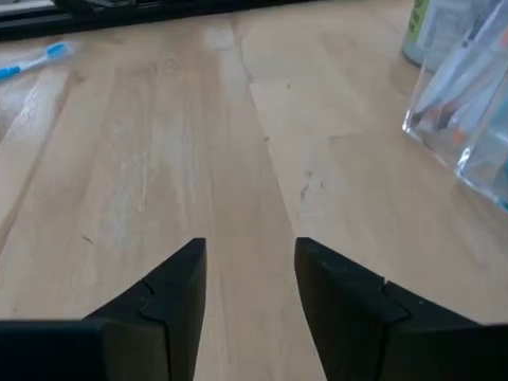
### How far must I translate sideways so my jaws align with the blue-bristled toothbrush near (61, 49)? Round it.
Left: 8 inches

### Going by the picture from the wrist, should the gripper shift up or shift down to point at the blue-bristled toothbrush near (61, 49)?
Up

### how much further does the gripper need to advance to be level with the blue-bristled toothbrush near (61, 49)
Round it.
15 inches

